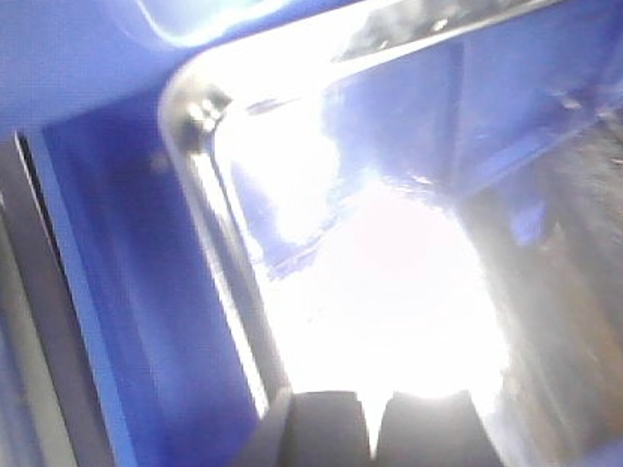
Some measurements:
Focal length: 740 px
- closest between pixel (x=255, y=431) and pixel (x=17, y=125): pixel (x=255, y=431)
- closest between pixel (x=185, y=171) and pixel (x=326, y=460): pixel (x=326, y=460)
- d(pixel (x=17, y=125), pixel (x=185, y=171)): 0.063 meters
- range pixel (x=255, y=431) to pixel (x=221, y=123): 0.215 meters
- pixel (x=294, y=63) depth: 0.304 meters
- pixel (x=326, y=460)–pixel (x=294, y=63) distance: 0.226 meters
